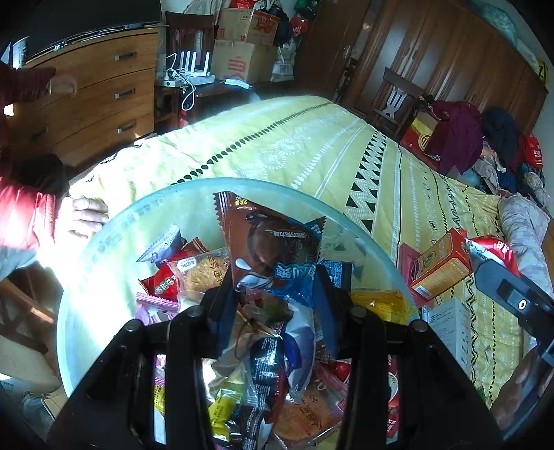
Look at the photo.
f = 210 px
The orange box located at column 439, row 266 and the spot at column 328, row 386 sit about 0.320 m from each other.
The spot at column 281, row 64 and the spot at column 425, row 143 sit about 1.389 m from each other.
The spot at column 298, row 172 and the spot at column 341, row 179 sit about 0.133 m from each other.
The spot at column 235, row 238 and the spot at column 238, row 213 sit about 0.011 m from each other.
